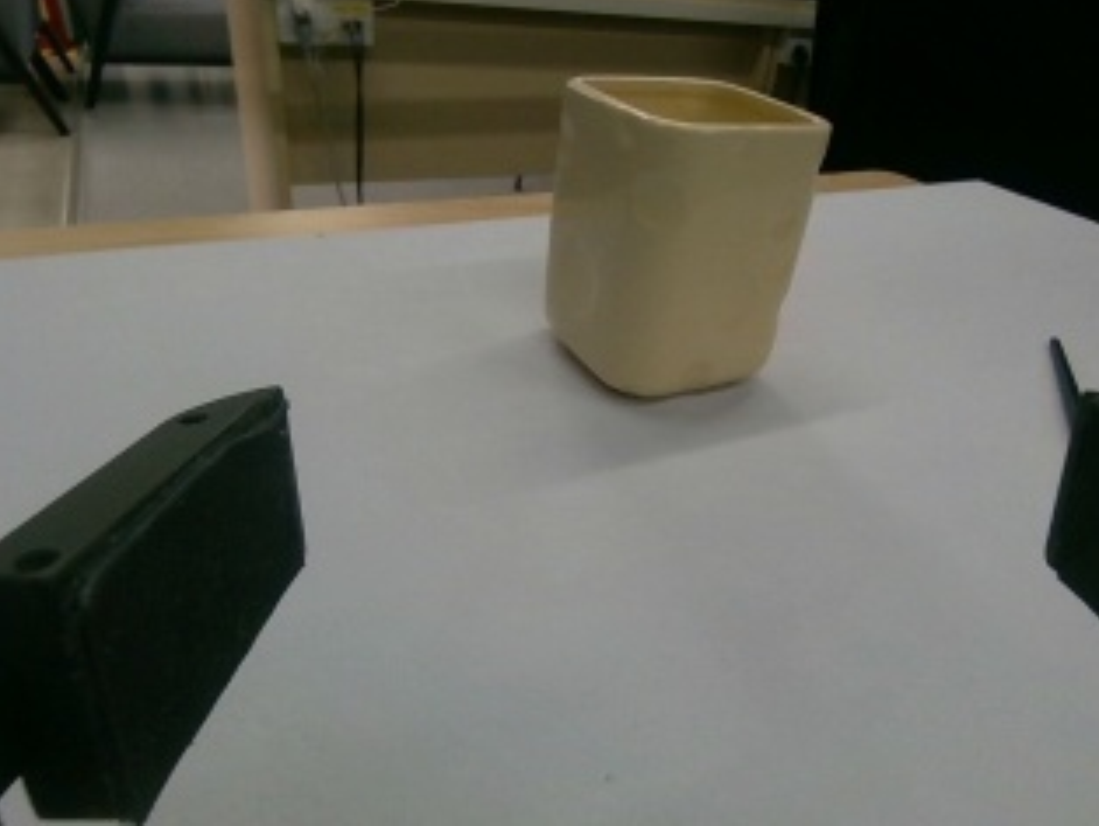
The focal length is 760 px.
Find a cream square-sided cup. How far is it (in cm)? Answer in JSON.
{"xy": [691, 155], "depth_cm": 25.3}
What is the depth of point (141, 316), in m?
0.33
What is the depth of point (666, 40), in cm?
175.8
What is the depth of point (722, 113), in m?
0.33
